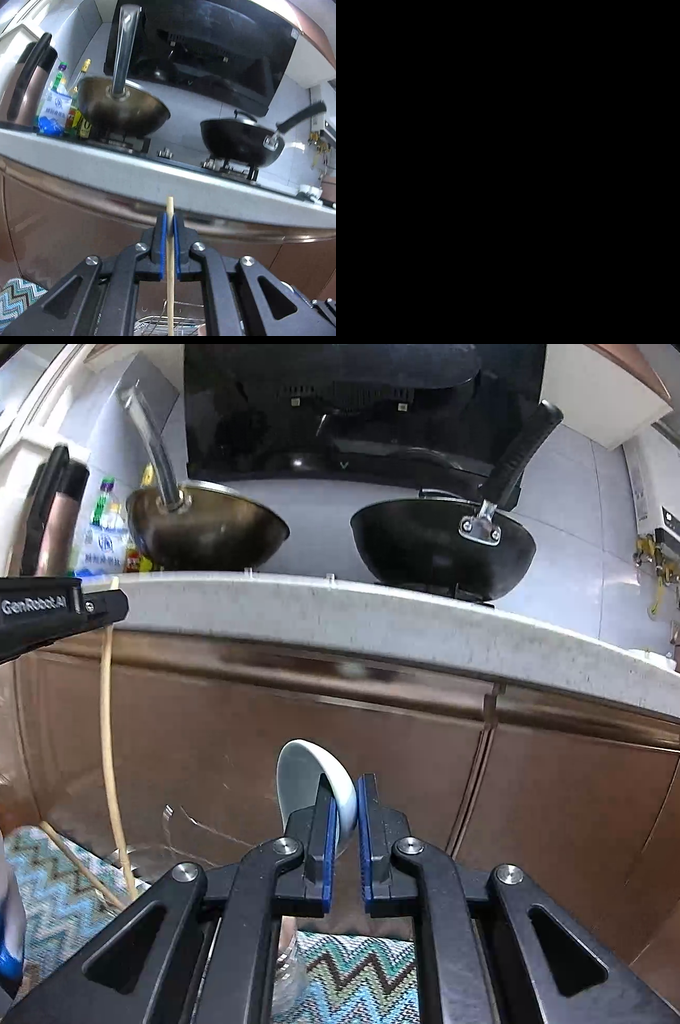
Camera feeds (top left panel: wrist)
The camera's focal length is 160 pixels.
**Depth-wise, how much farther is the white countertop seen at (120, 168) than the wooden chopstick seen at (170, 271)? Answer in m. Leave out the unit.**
0.078

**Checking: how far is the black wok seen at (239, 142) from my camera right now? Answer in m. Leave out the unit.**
0.431

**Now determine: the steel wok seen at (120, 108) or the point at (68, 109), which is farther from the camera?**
point at (68, 109)

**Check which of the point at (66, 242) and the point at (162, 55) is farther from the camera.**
point at (162, 55)

